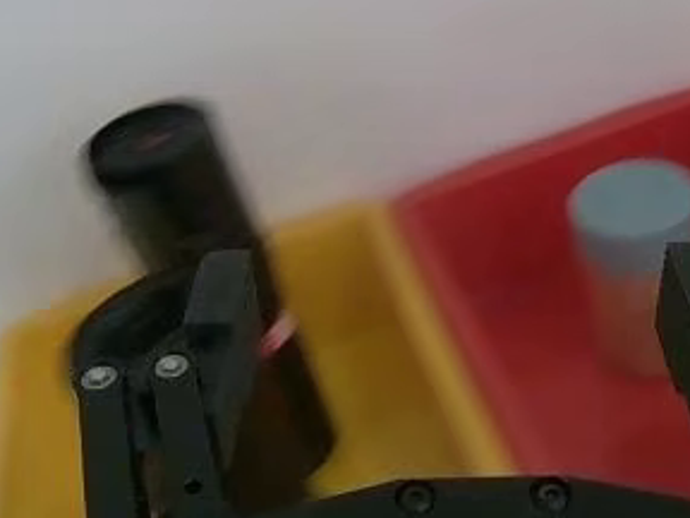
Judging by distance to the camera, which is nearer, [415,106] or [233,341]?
[233,341]

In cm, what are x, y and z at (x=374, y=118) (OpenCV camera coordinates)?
(1.4, -6.3, 41.9)

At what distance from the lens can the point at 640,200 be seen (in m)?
0.376

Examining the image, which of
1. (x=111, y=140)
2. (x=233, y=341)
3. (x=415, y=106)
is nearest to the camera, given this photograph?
(x=233, y=341)

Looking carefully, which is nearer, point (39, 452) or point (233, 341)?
point (233, 341)

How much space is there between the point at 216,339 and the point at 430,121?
28.4 centimetres

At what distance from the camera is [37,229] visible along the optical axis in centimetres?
40.6

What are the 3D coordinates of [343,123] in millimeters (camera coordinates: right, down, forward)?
(0, -60, 416)

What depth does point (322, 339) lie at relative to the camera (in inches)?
18.13

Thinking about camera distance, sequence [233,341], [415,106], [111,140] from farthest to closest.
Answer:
[415,106], [111,140], [233,341]

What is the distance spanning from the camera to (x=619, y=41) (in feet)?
1.428

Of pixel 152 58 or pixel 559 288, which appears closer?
pixel 152 58

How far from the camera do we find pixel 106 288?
0.433 m

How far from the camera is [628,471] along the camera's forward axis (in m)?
0.376

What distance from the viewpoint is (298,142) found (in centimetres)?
41.5

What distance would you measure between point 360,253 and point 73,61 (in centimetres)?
15.5

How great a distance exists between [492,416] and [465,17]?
18.1cm

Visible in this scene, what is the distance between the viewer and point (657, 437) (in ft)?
1.269

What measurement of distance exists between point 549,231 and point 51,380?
244 millimetres

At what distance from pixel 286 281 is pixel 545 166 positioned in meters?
0.134

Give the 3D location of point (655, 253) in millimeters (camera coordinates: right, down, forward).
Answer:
(122, -2, 361)

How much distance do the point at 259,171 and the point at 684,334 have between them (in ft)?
0.925

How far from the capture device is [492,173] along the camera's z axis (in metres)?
0.444
